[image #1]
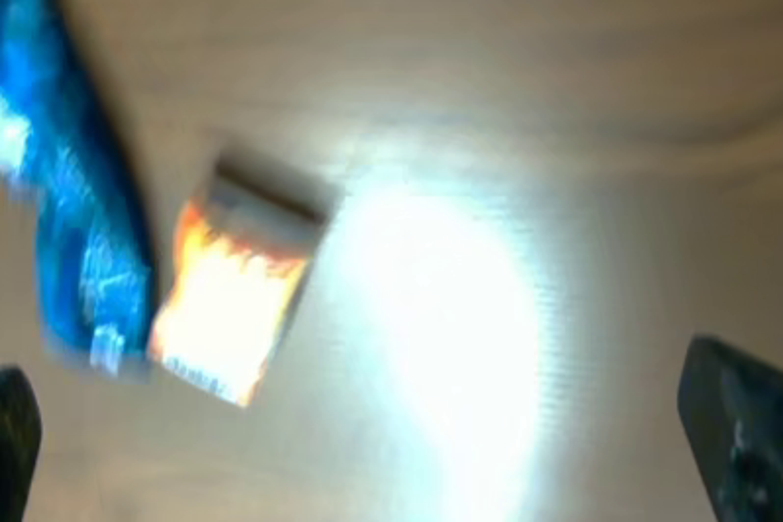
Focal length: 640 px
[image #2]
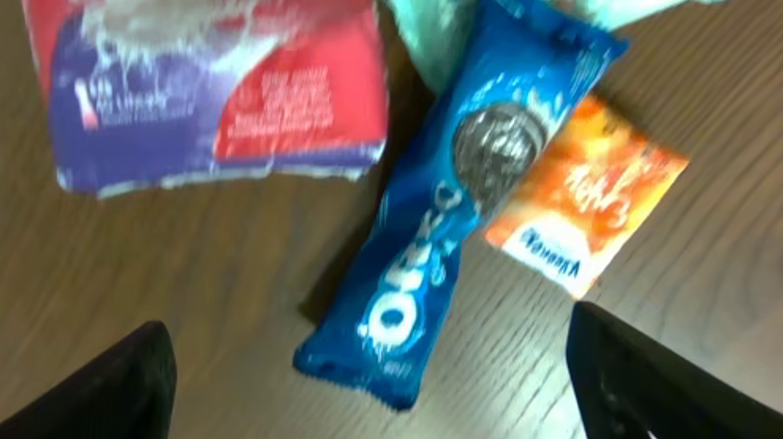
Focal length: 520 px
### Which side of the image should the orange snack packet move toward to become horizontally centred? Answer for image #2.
left

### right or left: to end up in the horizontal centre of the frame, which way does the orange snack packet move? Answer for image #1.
right

